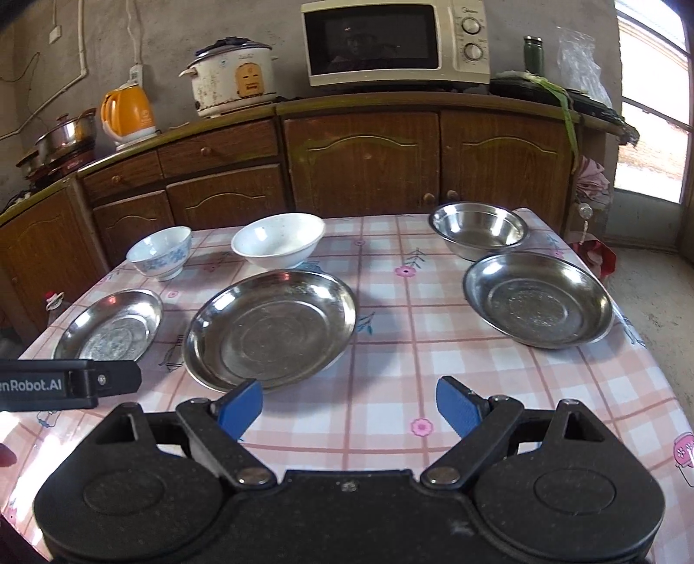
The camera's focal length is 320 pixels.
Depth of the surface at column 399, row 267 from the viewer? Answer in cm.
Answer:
approximately 48.6 centimetres
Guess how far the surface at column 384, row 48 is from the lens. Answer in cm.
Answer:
approximately 61.6 centimetres
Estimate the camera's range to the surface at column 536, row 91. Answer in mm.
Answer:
approximately 584 millimetres
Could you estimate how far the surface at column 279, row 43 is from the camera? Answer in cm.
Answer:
approximately 90.8 centimetres
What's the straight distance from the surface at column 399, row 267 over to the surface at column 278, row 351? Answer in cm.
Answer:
approximately 22.8 centimetres
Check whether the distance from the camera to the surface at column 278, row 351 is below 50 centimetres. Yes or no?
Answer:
yes
